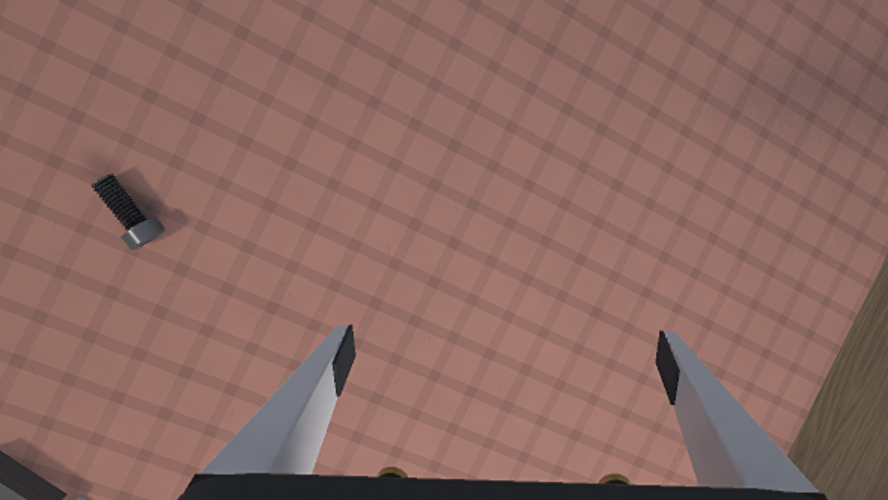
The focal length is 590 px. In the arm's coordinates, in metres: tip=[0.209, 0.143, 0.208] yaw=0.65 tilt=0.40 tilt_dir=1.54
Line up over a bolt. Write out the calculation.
Bolt: at (127, 213)
Where the gripper would land: (401, 224)
Error right in the image: about -0.179 m
Error up in the image: about 0.013 m
Image right, in the arm's axes = (cos(yaw), sin(yaw)) = (cos(0.65), sin(0.65)) = (0.796, 0.605)
Image up, in the arm's axes = (-sin(yaw), cos(yaw)) = (-0.605, 0.796)
Move = error right * image right + error up * image up = -0.179 * (0.796, 0.605) + 0.013 * (-0.605, 0.796) = (-0.150, -0.098) m
New position = tip + move = (0.209, 0.143) + (-0.150, -0.098) = (0.059, 0.045) m
Distance to move = sqrt((-0.150)^2 + (-0.098)^2) = 0.179 m
Already lined up (within 0.02 m)? 0.179 >= 0.02, so no
